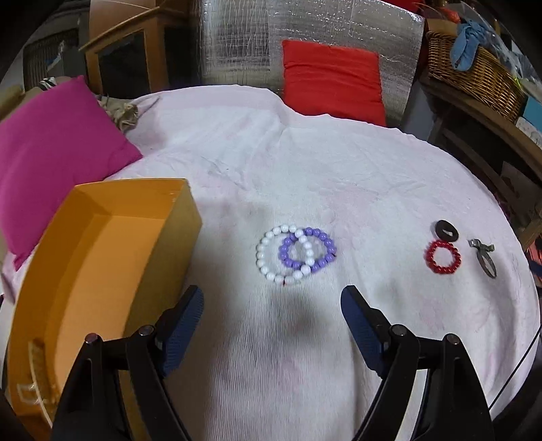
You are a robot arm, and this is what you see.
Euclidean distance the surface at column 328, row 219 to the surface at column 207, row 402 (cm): 22.4
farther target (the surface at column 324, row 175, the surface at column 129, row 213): surface at column 324, row 175
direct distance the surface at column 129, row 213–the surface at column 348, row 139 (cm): 44.8
